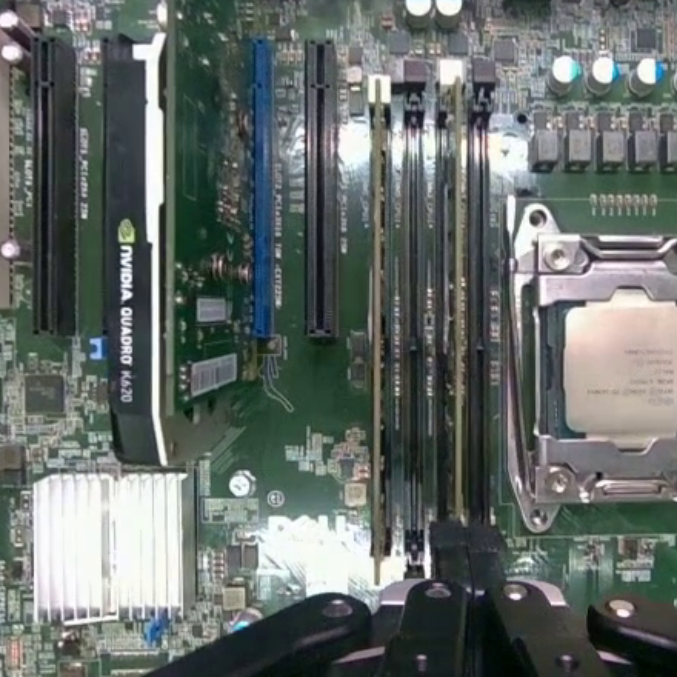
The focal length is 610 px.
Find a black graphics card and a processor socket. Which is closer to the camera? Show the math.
Black graphics card: at (136, 248), depth: about 12.1 cm
Processor socket: at (636, 370), depth: about 18.7 cm
Compare the depths: 12.1 < 18.7
Answer: black graphics card
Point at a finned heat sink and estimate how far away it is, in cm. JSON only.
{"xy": [106, 540], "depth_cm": 17.8}
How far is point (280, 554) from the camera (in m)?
0.190
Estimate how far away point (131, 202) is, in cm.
12.1
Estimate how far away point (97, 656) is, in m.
0.188
